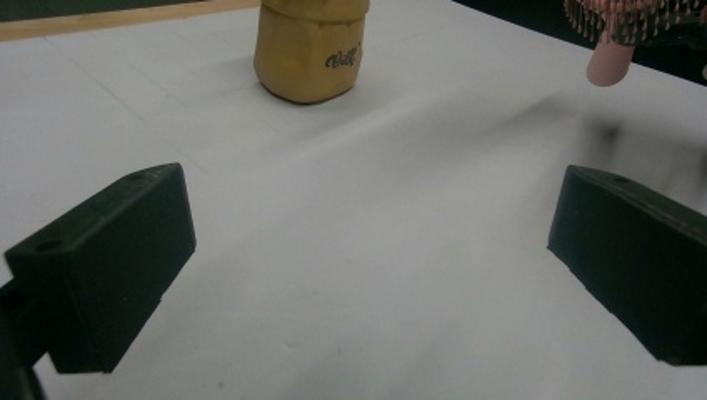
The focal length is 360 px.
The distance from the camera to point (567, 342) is 0.156 metres.
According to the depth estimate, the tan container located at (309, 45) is 0.243 metres from the camera.
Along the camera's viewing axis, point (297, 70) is 0.253 metres out.
